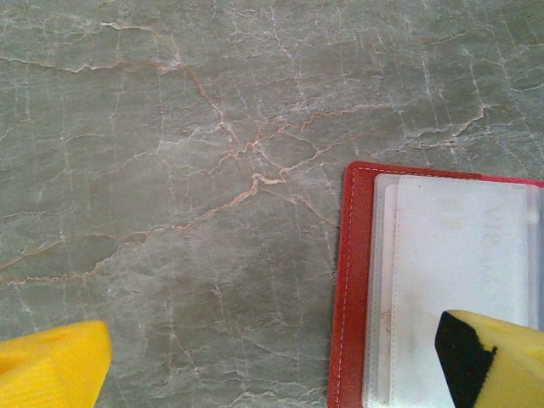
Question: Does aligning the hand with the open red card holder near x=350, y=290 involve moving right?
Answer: yes

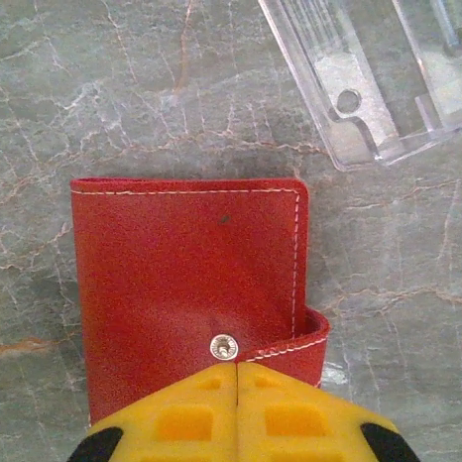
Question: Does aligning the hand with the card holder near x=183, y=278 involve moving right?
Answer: no

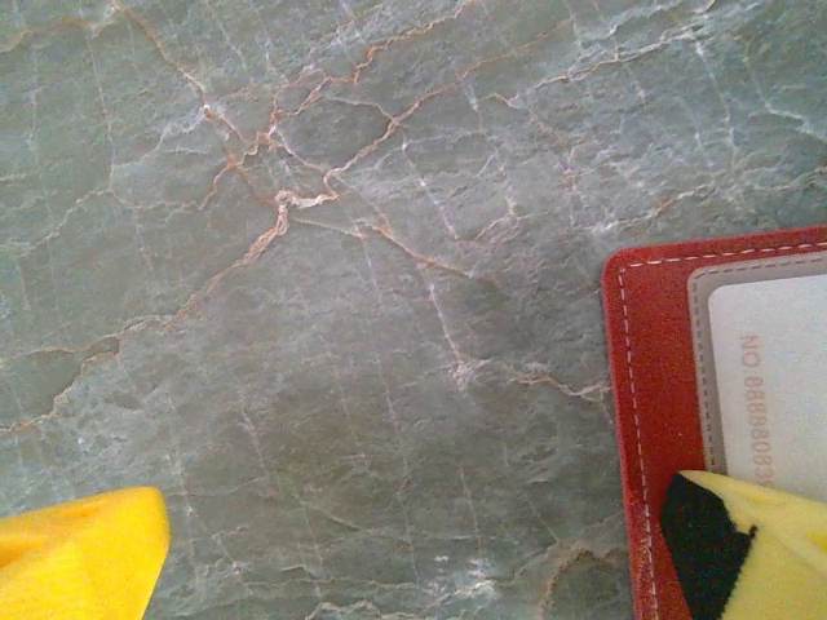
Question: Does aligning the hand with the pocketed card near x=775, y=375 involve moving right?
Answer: yes

